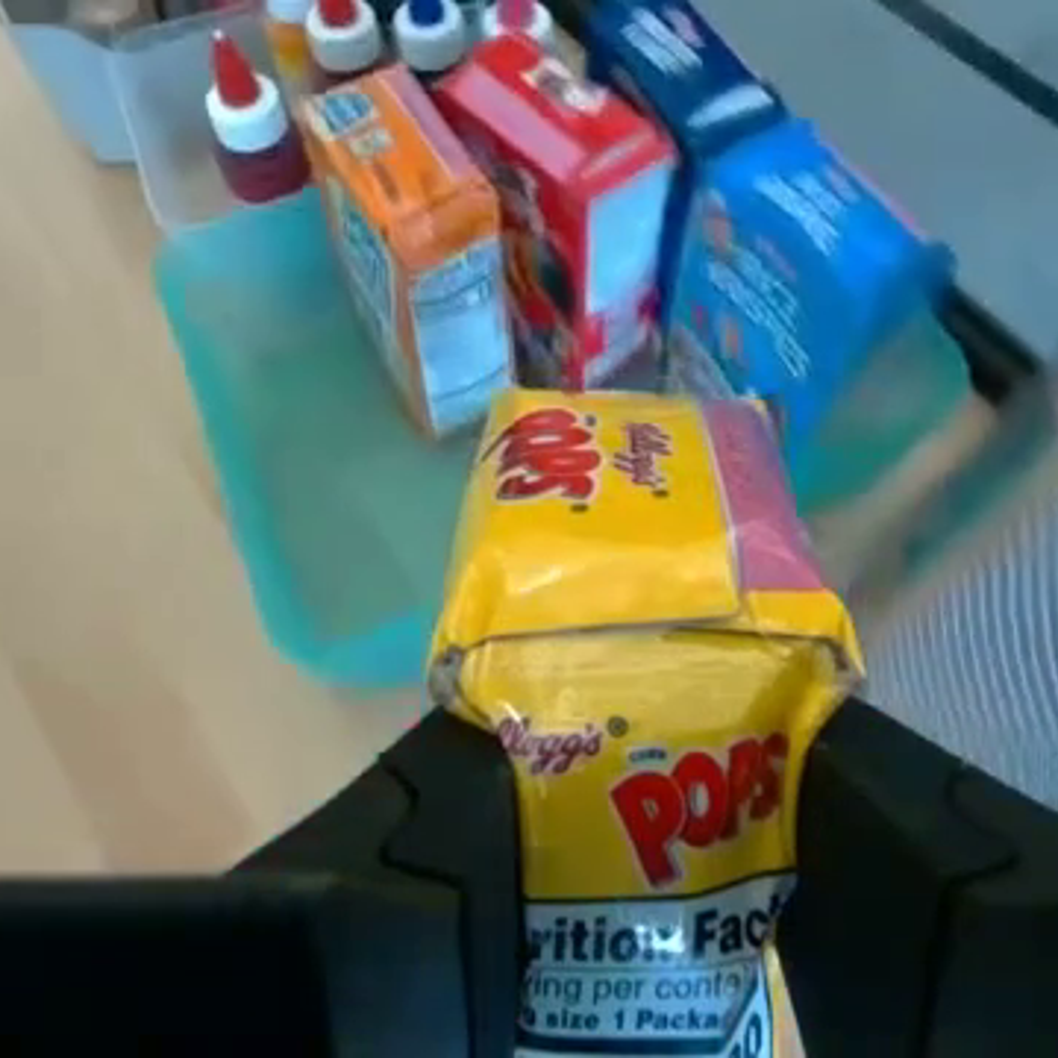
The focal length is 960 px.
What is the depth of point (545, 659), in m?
0.082
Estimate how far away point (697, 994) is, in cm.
8.7
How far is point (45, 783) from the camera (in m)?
0.337
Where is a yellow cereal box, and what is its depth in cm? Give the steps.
Location: (642, 648)
Endpoints: (477, 722), (821, 722)
Apparent span = 821 - 477 = 344 px
Physical span ~ 3.0 cm
Depth = focal length * physical span / apparent span = 960 * 3.0 / 344 = 8.4 cm
